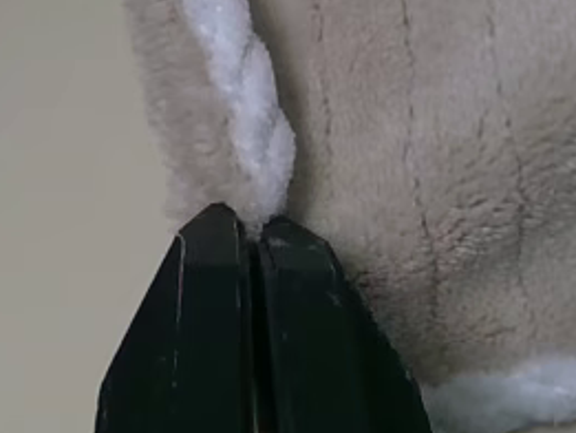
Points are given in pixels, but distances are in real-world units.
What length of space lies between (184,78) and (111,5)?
1.11 inches

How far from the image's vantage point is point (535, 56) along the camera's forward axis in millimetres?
124

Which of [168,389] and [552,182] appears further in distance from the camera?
[552,182]

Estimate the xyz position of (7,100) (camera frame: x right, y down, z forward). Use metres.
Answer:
(-0.052, -0.021, 0.155)

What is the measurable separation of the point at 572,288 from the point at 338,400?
0.049 meters

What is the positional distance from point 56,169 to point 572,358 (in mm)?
88

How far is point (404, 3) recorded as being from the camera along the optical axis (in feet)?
0.428

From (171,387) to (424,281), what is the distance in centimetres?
4.7

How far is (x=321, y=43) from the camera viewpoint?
0.132 m

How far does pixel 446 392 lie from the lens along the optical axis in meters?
0.124

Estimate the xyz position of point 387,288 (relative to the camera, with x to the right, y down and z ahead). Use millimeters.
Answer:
(13, 10, 125)

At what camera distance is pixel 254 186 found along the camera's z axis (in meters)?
0.128

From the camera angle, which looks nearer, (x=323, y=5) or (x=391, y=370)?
(x=391, y=370)

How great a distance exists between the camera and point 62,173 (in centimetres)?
15.2

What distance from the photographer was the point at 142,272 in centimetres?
14.7

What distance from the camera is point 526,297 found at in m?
0.124

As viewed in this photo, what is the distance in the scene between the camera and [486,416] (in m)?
0.123

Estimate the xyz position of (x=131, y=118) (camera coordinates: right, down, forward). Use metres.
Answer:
(-0.027, -0.017, 0.150)

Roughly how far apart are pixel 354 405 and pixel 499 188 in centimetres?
4.6
